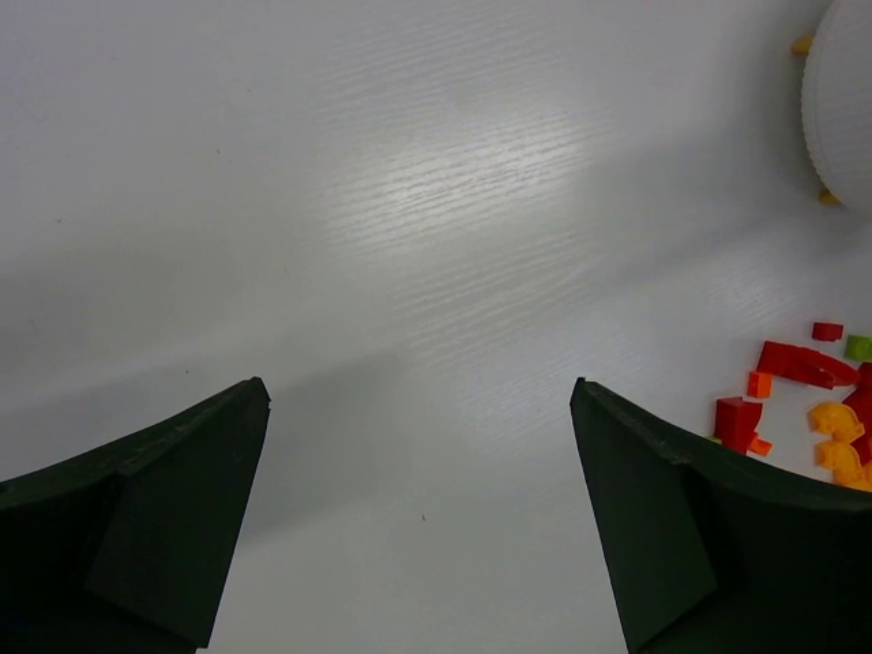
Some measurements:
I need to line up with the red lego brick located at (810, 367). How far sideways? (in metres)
0.225 right
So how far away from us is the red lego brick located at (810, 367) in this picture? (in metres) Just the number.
0.312
